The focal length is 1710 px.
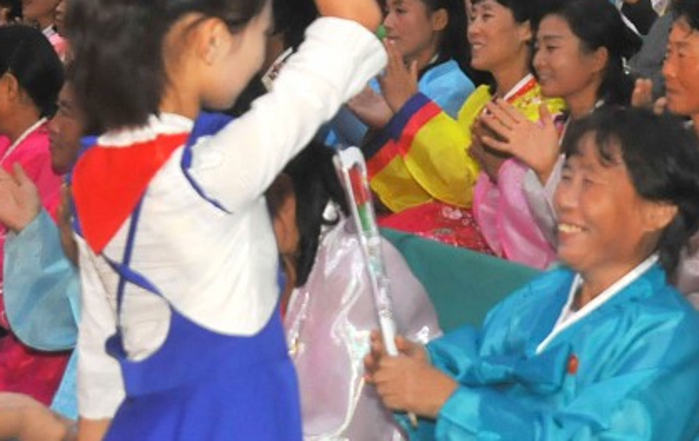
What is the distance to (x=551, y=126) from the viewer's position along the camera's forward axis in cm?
311

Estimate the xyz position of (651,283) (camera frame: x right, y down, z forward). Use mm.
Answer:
(431, 89, 2443)

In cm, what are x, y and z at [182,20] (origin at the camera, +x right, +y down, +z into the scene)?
(-18, -22, 185)

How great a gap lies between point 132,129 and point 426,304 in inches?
45.5

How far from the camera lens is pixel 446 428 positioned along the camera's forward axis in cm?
235

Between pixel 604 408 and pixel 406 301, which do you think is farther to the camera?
pixel 406 301

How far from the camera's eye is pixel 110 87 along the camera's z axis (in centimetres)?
186

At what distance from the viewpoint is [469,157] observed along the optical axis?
3.66 metres

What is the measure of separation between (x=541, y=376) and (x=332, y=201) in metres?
0.41

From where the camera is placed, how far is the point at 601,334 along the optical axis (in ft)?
7.91

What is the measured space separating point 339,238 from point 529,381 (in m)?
0.55

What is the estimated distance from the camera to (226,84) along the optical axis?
1.89m

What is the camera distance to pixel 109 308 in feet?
6.55

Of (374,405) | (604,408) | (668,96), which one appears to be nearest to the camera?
(604,408)

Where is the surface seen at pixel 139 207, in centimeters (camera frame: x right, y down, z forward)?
(-23, -1, 187)

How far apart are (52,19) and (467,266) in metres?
2.89

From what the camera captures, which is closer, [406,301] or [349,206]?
[349,206]

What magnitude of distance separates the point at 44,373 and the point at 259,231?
1.56 meters

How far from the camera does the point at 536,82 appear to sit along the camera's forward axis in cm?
390

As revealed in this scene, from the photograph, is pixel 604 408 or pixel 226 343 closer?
pixel 226 343

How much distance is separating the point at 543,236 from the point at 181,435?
1541 mm

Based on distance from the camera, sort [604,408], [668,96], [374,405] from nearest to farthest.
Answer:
[604,408]
[374,405]
[668,96]

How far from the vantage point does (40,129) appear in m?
3.70
